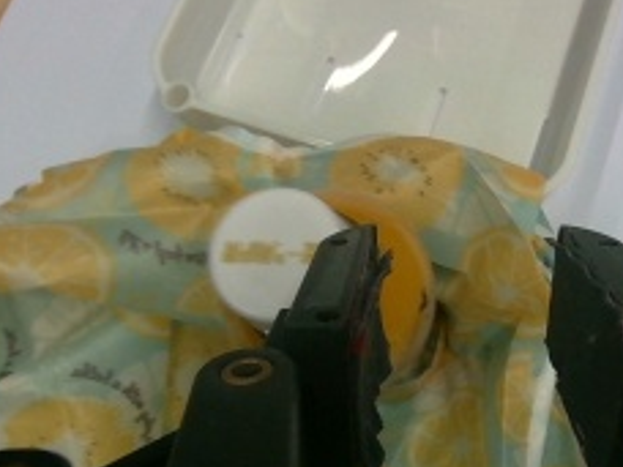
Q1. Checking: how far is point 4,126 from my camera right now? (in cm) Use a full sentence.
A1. The range from the camera to point 4,126 is 36.6 cm.

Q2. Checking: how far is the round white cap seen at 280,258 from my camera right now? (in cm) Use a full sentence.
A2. The range from the camera to the round white cap seen at 280,258 is 17.9 cm.

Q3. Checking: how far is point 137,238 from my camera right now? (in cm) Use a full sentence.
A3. The range from the camera to point 137,238 is 21.0 cm.

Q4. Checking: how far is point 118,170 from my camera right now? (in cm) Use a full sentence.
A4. The range from the camera to point 118,170 is 22.0 cm.

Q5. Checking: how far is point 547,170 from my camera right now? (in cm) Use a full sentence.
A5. The range from the camera to point 547,170 is 28.3 cm.

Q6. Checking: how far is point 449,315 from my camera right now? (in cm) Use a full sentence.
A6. The range from the camera to point 449,315 is 20.1 cm.

